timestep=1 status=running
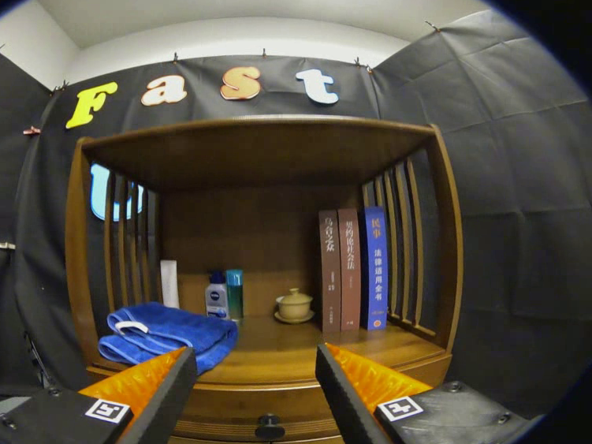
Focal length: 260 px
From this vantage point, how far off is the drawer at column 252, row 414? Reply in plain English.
It's about 239 mm away.

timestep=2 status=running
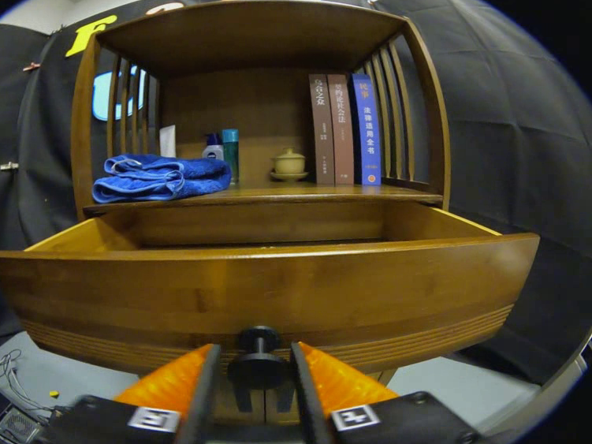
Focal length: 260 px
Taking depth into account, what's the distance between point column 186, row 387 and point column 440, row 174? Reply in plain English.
391 mm

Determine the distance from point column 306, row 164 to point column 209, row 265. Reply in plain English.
It's about 509 mm.

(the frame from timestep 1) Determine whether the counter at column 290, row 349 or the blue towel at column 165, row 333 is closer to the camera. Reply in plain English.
The blue towel, it seems.

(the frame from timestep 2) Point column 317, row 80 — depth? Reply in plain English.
Roughly 447 mm.

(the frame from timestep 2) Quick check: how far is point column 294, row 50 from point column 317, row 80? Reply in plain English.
Close to 136 mm.

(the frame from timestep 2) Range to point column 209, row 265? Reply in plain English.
Around 141 mm.

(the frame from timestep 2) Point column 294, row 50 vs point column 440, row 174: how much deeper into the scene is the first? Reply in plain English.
139 mm behind.

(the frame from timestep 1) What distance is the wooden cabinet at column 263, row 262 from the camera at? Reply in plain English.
608 mm from the camera.

